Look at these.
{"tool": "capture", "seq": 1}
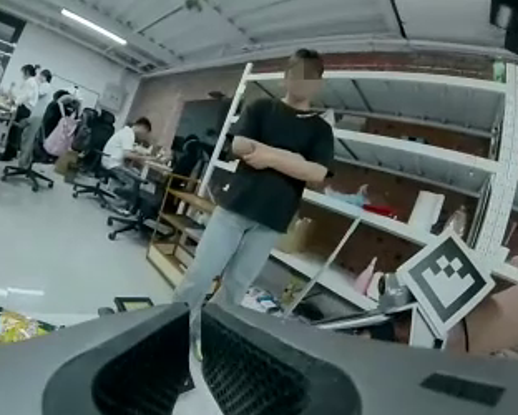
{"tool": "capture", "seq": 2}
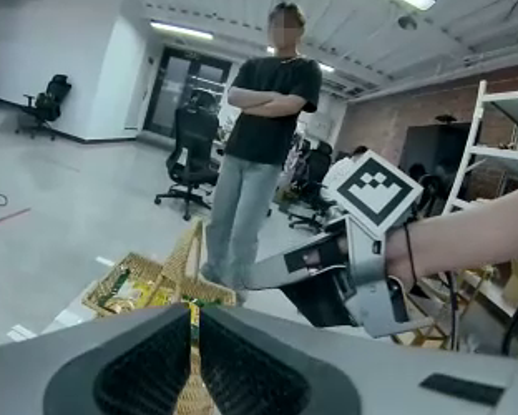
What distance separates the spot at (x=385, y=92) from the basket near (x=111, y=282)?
4.99 m.
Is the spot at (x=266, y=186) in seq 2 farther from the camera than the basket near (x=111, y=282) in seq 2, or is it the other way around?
The spot at (x=266, y=186) in seq 2.
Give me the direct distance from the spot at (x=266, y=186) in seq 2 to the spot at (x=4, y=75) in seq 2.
5.41 m.
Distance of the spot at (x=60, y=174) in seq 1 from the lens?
2.90 m.
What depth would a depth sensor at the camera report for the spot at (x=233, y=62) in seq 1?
3.16 m.
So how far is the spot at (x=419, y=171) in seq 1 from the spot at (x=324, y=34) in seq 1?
1.96 m.
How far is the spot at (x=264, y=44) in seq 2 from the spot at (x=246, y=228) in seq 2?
4.04 m.
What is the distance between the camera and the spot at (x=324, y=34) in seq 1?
2.54 m.
